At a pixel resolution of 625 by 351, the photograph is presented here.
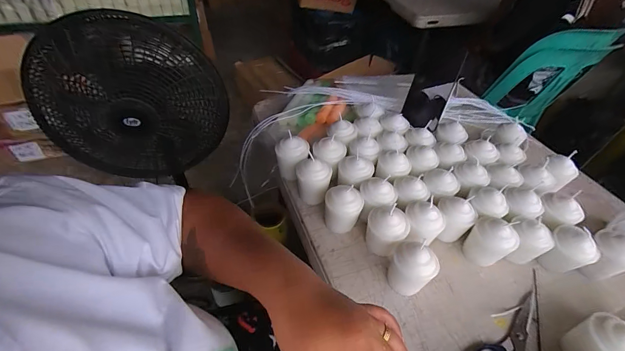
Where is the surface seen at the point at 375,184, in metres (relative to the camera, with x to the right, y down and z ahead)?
(0.097, 0.014, 0.455)

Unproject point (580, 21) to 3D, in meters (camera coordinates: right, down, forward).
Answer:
(0.892, -0.513, 0.982)

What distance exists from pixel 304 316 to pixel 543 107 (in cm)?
153.3

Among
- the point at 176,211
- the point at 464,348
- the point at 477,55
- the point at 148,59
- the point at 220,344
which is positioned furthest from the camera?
the point at 477,55

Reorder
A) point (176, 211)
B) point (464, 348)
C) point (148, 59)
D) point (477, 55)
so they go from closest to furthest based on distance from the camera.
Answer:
point (176, 211) < point (464, 348) < point (148, 59) < point (477, 55)

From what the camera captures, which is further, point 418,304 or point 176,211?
point 418,304

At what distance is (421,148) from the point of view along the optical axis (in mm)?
526

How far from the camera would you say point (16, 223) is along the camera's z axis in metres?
0.195

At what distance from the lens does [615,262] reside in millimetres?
414

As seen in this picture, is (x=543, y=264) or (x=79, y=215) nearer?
(x=79, y=215)

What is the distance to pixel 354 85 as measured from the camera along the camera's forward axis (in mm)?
694

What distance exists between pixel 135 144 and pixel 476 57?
1.354 meters

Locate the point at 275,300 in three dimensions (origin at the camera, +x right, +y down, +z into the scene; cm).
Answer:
(-3.0, 10.2, 24.0)

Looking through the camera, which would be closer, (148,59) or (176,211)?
(176,211)

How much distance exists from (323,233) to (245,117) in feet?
5.426

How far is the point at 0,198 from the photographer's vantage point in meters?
0.202

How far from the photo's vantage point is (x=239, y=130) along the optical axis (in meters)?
1.977

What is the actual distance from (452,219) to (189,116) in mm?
653

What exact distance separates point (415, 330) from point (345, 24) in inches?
63.34

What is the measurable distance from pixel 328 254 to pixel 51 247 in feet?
1.043

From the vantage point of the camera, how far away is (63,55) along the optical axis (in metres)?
0.637

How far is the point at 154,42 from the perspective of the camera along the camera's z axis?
0.671 m

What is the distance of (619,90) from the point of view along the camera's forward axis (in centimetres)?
156.1
